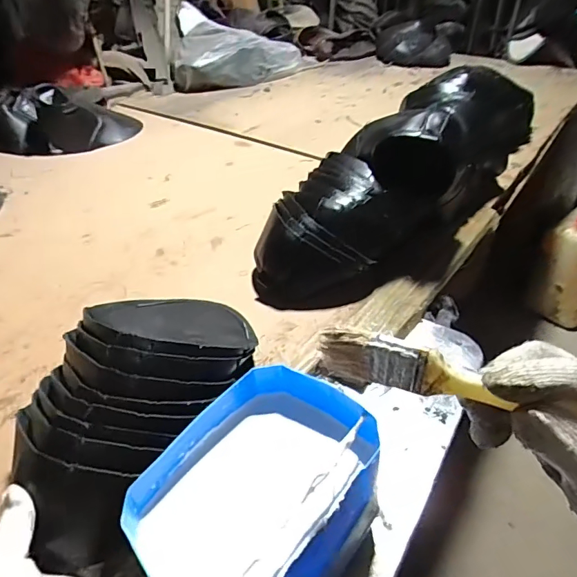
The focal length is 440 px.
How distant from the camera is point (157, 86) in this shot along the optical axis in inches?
56.83

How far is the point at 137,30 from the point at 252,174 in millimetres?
831

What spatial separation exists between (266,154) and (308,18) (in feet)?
3.618

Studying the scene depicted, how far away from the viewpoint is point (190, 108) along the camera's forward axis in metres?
1.302

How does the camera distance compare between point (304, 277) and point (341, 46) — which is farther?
point (341, 46)

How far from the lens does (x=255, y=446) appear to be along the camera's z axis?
15.51 inches

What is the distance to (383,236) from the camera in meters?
0.640

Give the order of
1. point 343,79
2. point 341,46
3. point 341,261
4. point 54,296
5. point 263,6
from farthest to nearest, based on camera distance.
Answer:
point 263,6, point 341,46, point 343,79, point 54,296, point 341,261

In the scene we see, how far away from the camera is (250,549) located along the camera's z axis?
11.64 inches

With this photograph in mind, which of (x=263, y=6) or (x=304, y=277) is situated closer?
(x=304, y=277)

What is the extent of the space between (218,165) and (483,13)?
2.003 metres

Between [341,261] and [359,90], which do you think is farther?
[359,90]

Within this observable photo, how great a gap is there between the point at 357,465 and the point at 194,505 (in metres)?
0.133

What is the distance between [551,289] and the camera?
1.521m

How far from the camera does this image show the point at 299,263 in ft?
2.002

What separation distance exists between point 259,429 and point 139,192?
669 millimetres

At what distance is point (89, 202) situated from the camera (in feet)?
2.901

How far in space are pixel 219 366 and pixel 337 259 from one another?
23.5 cm

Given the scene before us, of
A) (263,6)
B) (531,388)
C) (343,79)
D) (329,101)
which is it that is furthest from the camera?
(263,6)

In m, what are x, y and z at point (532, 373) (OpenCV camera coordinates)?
(0.121, 0.042, 0.219)

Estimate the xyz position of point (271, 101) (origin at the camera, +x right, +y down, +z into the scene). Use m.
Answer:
(-0.051, -0.563, 1.322)

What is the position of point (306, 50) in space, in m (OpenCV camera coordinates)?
(0.067, -0.911, 1.681)

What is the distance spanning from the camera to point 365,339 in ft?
0.838
